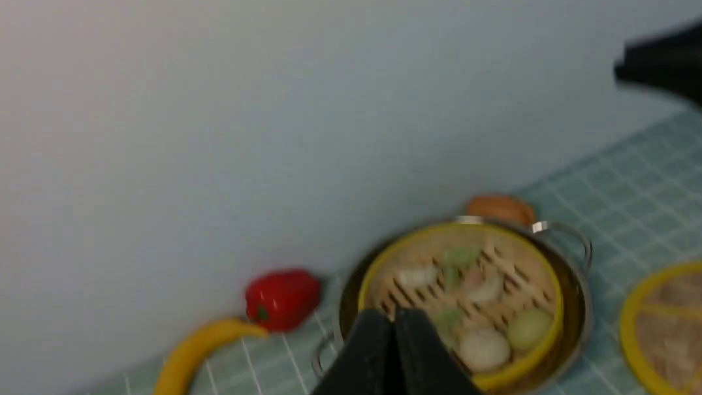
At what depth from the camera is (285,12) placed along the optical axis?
1.786ft

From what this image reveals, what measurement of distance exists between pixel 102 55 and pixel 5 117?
0.097m

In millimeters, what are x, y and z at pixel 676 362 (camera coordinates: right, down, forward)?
(308, 157, 545)

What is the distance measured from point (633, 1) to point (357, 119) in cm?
35.4

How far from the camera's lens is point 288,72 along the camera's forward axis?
1.917 feet

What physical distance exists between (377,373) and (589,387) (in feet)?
1.848

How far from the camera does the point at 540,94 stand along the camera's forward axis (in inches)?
28.47

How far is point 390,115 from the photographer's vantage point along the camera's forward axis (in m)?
0.662

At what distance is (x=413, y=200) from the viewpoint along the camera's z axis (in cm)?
76.2

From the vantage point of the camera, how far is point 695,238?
0.695m

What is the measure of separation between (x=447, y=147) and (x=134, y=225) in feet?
1.213

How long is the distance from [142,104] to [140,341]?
332 millimetres

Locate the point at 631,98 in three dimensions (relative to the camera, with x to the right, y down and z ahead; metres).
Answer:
(0.379, -0.134, 0.784)

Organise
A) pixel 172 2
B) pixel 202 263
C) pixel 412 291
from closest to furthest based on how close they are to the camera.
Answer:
pixel 172 2, pixel 412 291, pixel 202 263

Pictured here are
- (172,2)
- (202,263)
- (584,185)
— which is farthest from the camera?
(584,185)

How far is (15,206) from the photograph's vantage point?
0.568 meters

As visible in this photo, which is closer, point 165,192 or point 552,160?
point 165,192

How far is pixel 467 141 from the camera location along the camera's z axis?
2.390ft

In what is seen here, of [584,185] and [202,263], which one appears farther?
[584,185]

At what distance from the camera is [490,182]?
792 millimetres

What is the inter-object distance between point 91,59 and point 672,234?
0.660 metres

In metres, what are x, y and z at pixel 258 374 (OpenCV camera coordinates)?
(-0.105, 0.203, 0.680)
